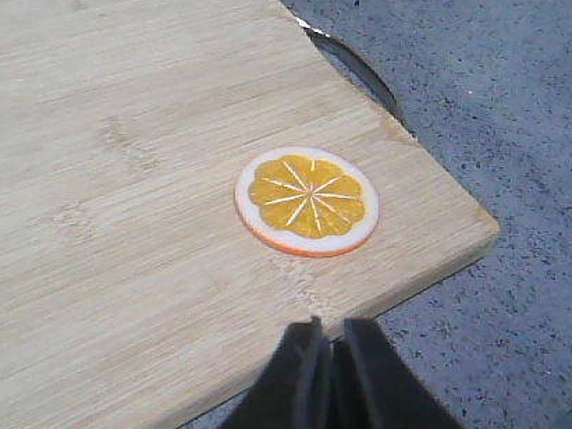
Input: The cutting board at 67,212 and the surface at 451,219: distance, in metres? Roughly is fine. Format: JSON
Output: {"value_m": 0.15}
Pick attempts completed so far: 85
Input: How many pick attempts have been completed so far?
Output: So far, 85 pick attempts have been completed.
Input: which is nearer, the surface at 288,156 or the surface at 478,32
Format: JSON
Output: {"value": "surface at 288,156"}
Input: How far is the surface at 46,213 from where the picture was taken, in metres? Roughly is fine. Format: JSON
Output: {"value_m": 0.26}
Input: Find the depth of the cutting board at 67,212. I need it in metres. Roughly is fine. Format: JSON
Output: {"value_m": 0.26}
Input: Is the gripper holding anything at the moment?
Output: No, it doesn't appear to be holding anything.
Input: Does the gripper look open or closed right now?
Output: Nearly closed, with a narrow gap
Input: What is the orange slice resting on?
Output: A wooden cutting board
